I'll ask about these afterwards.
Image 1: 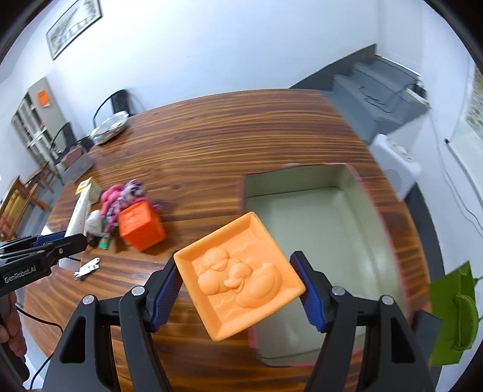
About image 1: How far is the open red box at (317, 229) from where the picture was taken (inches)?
Roughly 10.0 inches
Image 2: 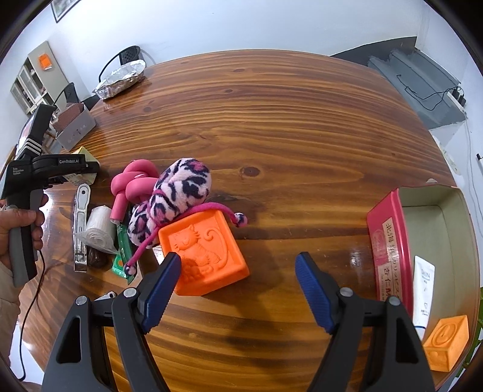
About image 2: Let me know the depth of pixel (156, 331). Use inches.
Roughly 5.5 inches
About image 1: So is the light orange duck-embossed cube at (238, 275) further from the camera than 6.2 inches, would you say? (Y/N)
N
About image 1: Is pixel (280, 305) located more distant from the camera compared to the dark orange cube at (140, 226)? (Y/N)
N
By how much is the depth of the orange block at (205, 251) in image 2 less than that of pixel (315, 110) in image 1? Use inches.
14.1 inches
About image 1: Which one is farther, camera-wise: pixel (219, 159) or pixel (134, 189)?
Pixel (219, 159)
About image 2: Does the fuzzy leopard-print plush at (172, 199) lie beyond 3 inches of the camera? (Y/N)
Y
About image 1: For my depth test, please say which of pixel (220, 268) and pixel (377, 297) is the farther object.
Pixel (377, 297)
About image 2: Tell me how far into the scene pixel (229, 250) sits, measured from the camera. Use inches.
Roughly 4.8 inches
